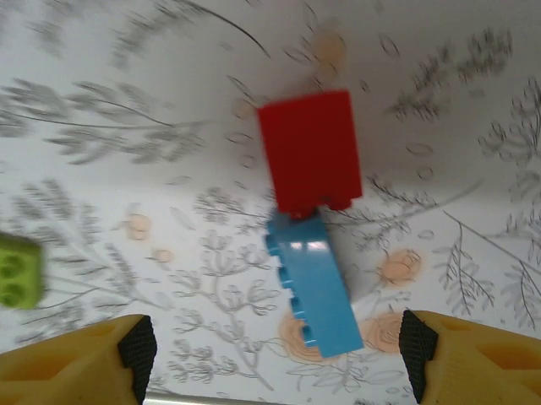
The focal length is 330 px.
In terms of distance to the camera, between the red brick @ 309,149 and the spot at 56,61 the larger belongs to the spot at 56,61.
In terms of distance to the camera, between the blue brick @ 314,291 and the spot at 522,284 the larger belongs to the spot at 522,284.
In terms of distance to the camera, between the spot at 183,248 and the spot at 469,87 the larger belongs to the spot at 183,248.
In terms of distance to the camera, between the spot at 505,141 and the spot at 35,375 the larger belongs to the spot at 505,141.
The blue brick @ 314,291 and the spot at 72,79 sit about 134 mm from each other.
